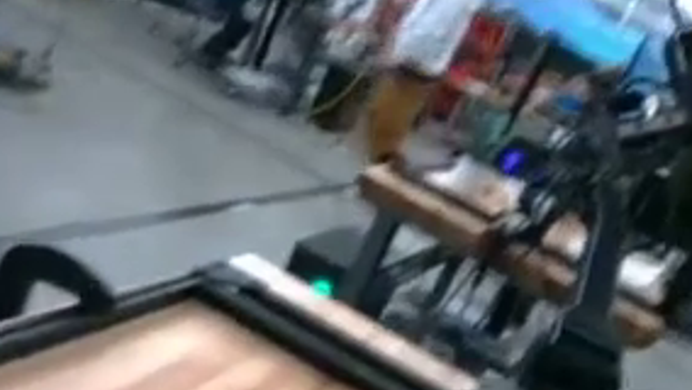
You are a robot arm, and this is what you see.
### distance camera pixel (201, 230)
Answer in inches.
140.0 in.

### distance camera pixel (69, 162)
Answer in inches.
142.5 in.

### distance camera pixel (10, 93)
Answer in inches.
166.0 in.

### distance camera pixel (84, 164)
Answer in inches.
144.7 in.

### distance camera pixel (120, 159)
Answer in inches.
155.3 in.

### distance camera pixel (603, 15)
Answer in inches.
193.7 in.

